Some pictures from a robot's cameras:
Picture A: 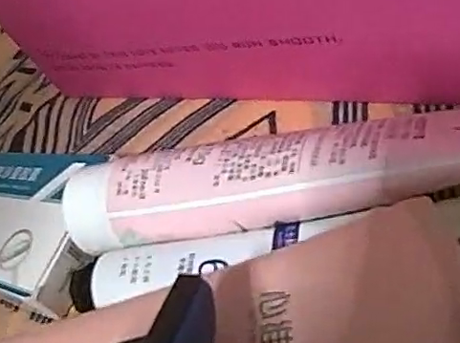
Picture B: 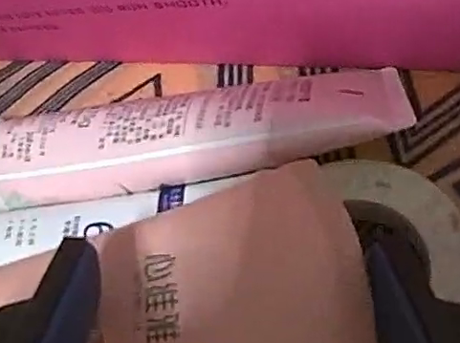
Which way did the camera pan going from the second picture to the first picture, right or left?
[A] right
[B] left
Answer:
B
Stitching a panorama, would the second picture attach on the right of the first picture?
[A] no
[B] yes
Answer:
B
